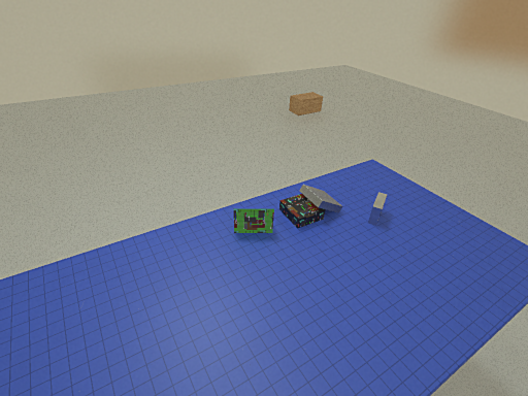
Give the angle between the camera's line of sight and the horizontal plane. About 36°.
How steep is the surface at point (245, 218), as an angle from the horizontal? About 90°.
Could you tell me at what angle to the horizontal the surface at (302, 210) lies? About 1°.
